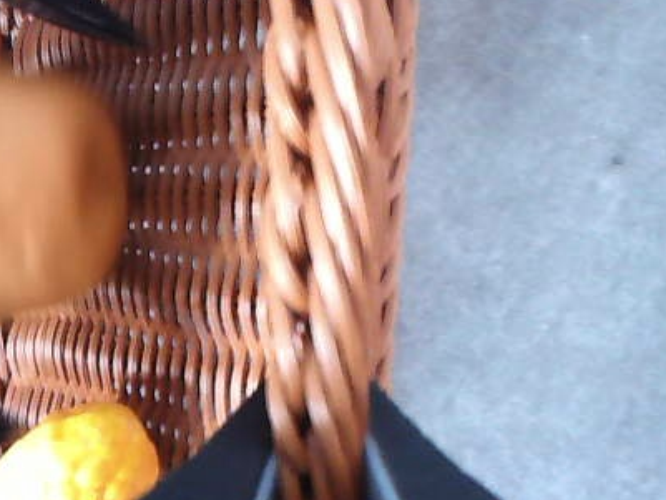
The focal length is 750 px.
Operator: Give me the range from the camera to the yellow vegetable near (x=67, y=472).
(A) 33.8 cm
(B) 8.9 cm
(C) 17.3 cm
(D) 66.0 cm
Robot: C
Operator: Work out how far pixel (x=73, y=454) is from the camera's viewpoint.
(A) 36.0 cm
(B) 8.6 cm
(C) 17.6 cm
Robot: C
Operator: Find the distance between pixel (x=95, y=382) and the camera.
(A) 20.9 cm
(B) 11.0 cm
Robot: A
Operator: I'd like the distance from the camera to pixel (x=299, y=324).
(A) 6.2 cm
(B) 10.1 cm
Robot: B
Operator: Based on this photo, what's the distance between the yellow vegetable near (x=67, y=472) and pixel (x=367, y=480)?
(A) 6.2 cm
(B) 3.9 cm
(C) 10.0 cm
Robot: C
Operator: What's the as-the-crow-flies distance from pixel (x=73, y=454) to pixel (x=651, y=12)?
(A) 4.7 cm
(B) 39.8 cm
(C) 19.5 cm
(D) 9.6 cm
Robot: C
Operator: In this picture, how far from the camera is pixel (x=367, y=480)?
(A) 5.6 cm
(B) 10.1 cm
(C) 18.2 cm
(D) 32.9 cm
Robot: B
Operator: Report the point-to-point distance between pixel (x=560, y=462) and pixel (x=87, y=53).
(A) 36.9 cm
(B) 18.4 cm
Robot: B
